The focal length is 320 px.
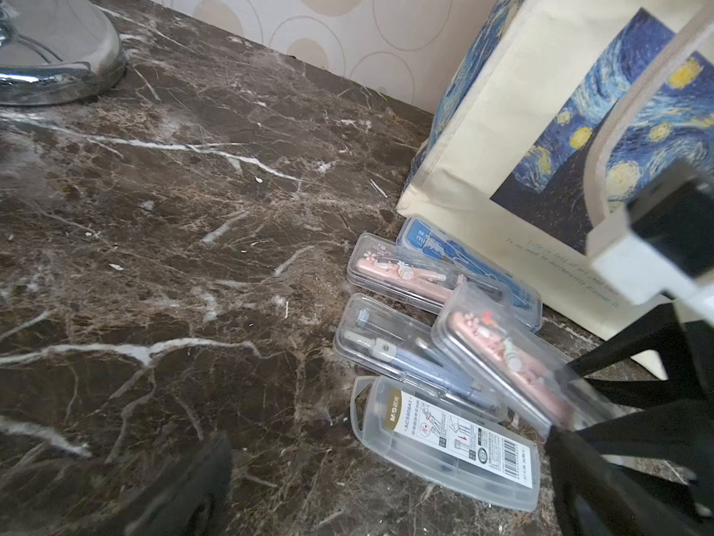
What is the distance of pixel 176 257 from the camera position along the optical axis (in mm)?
224

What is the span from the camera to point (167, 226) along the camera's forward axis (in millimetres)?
234

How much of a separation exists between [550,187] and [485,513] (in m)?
0.229

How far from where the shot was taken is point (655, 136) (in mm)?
207

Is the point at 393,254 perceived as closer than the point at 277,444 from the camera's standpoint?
No

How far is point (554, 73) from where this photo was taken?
0.200 m

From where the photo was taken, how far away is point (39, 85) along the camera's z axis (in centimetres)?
24.7

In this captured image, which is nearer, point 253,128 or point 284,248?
point 284,248

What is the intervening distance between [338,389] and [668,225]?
187mm

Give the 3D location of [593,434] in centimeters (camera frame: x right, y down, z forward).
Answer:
(12.0, 7.9, 14.9)

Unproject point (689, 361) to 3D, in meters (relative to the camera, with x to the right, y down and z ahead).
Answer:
(0.171, 0.045, 0.146)

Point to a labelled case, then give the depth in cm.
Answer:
[448,442], 19.5 cm

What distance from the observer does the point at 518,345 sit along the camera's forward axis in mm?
184

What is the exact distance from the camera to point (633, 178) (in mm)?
227

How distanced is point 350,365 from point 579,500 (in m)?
0.159

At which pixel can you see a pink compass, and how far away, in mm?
(502, 359), 178 mm

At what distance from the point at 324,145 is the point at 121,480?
0.953 ft

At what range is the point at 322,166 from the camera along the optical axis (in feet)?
1.057

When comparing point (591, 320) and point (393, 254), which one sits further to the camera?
point (591, 320)
